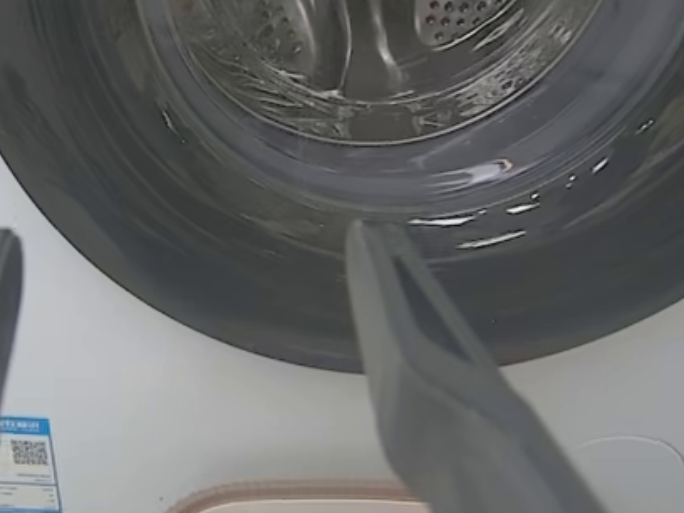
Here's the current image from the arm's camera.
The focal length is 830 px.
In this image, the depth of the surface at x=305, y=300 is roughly 50 centimeters.
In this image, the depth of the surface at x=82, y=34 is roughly 42 centimeters.
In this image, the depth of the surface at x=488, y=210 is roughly 51 centimeters.
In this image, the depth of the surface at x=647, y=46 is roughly 48 centimeters.
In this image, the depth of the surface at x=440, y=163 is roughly 53 centimeters.
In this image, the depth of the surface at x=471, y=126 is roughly 53 centimeters.
